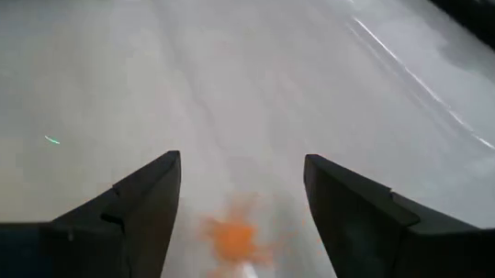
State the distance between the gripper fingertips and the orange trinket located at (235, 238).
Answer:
3.3 centimeters
